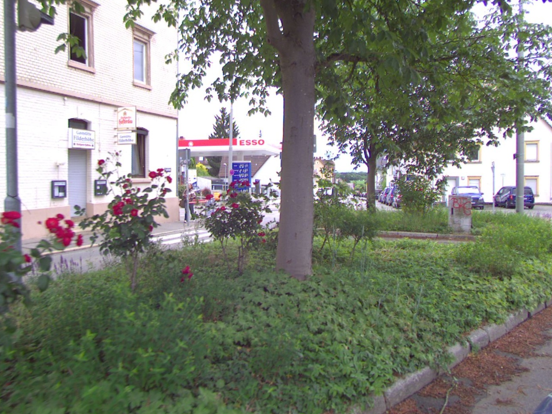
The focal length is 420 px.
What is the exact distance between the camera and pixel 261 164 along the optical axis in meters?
72.0

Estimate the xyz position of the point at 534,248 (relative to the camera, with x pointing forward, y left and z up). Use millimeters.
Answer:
(6873, -3775, -576)

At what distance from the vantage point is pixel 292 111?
4273 millimetres

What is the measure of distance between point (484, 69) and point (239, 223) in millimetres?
4266

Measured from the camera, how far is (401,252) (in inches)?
294

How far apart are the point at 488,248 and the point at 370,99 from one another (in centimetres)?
306

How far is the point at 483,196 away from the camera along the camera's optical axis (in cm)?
3556

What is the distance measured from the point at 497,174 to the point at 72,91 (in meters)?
39.9

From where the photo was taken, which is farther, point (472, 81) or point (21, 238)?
point (472, 81)

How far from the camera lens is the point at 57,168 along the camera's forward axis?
12.0m

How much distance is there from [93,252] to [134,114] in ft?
23.0

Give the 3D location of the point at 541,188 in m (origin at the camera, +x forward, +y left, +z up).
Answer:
(41.65, -23.60, 1.73)

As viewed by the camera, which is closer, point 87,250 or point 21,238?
point 21,238

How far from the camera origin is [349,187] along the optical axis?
22.2 ft

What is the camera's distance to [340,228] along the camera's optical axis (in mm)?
6226

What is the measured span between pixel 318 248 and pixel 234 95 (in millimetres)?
2992

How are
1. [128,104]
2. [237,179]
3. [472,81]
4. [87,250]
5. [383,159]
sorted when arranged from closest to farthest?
[237,179] → [472,81] → [87,250] → [128,104] → [383,159]

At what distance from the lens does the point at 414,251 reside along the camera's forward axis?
7.18 m

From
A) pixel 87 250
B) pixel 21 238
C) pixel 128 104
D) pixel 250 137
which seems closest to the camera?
pixel 21 238

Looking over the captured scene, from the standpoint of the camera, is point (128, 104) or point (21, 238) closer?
point (21, 238)

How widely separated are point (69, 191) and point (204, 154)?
3354cm

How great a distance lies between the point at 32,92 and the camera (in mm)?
10962

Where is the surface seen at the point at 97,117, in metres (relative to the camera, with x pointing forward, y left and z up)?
(13.39, 5.95, 2.87)
